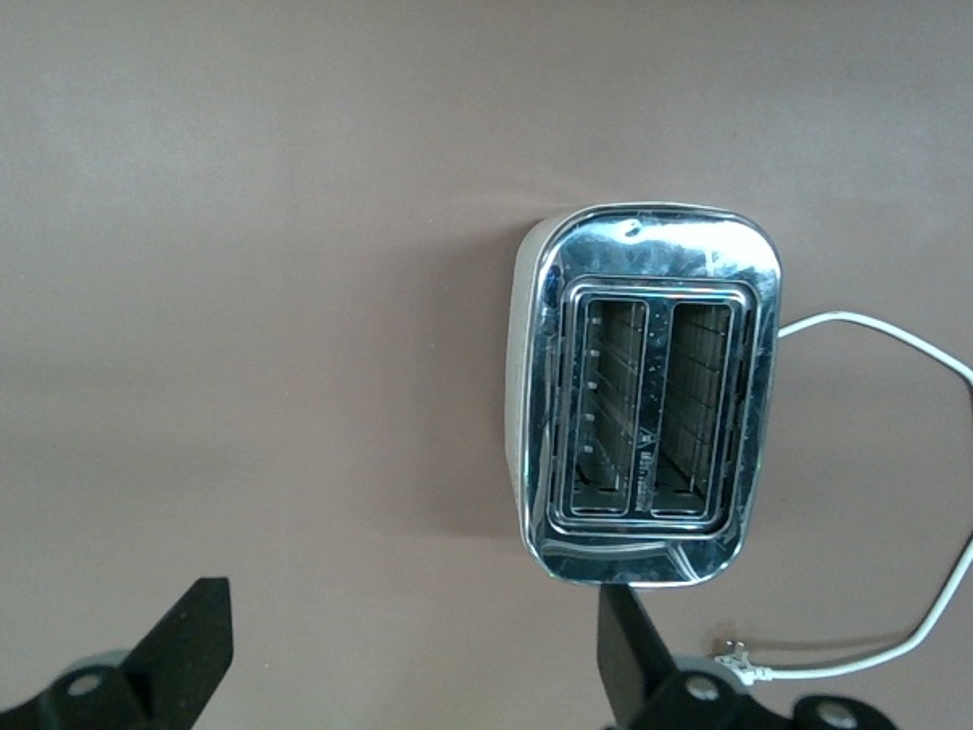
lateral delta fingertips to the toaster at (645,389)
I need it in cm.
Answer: I'd say 12.8 centimetres right.
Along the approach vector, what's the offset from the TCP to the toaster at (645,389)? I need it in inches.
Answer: Still 9.0 inches.
